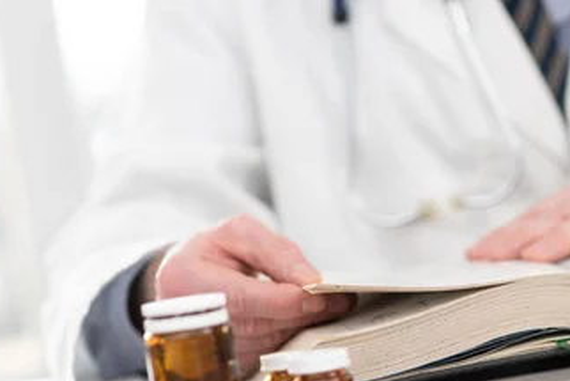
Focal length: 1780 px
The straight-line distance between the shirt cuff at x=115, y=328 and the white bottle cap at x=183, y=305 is 12.2 in.
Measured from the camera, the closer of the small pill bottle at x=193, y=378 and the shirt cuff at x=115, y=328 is the small pill bottle.
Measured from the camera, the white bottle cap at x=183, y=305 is 29.0 in away.
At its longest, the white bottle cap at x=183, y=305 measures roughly 1.4 in.
